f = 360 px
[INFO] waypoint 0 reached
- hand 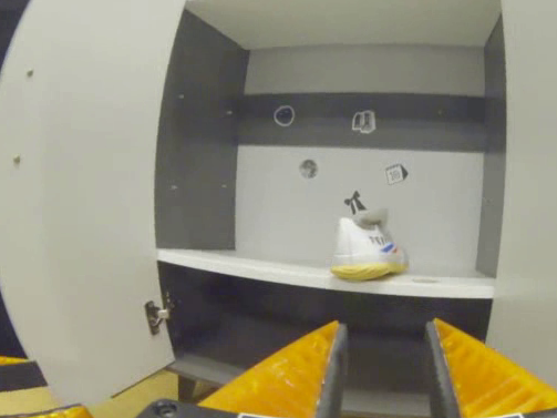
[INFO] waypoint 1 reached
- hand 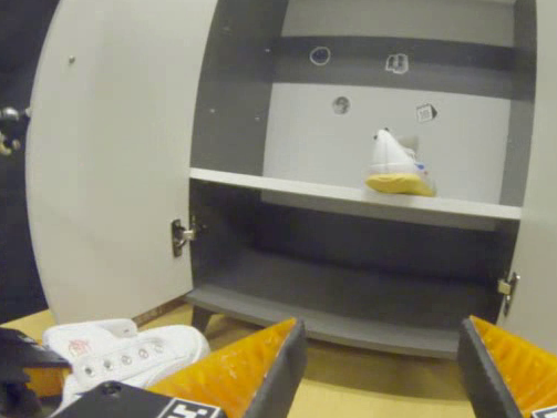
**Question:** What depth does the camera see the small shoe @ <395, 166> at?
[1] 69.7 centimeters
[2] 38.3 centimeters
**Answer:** [2] 38.3 centimeters

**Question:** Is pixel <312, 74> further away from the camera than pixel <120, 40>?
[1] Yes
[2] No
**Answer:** [1] Yes

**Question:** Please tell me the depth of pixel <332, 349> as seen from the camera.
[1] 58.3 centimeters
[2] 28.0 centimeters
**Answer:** [1] 58.3 centimeters

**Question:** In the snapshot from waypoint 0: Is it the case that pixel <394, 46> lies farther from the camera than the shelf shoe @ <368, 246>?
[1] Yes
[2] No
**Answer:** [1] Yes

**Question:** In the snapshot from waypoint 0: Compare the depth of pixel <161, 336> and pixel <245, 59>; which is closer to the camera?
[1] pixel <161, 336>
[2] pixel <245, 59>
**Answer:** [1] pixel <161, 336>

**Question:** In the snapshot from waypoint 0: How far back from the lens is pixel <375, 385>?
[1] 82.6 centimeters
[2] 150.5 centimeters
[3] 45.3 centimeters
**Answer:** [3] 45.3 centimeters

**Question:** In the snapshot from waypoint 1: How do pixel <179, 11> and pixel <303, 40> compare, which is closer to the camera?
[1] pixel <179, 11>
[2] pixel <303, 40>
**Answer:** [1] pixel <179, 11>

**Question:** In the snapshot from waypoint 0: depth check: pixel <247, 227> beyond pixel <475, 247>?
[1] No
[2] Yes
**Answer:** [2] Yes

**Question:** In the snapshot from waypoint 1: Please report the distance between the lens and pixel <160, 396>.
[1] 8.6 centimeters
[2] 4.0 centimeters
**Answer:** [1] 8.6 centimeters

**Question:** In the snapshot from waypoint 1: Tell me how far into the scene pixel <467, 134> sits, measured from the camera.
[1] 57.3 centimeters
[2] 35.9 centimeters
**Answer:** [1] 57.3 centimeters

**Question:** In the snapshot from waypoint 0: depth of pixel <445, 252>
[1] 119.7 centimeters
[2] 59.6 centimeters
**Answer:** [2] 59.6 centimeters

